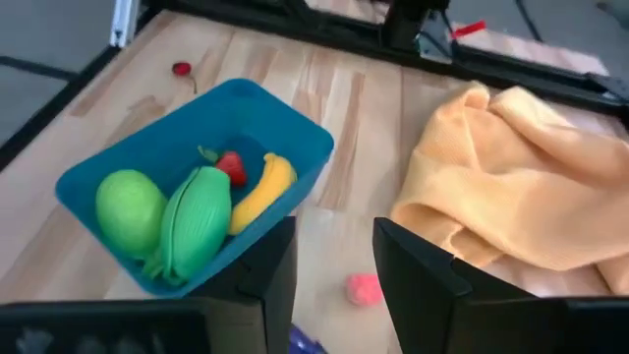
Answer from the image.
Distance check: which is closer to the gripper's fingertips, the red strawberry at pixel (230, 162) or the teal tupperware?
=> red strawberry
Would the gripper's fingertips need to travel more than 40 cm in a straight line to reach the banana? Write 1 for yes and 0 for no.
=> 0
